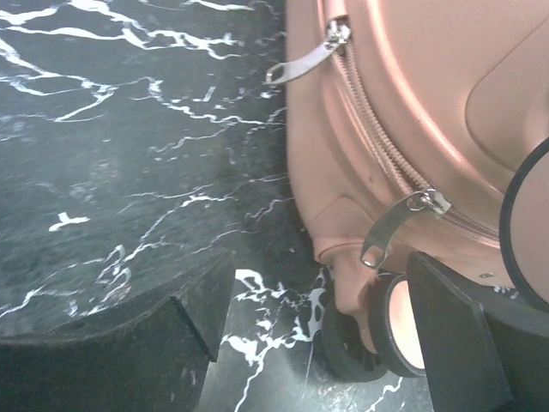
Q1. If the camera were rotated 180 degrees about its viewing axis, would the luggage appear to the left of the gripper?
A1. yes

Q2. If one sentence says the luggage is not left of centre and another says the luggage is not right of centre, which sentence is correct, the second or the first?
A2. the first

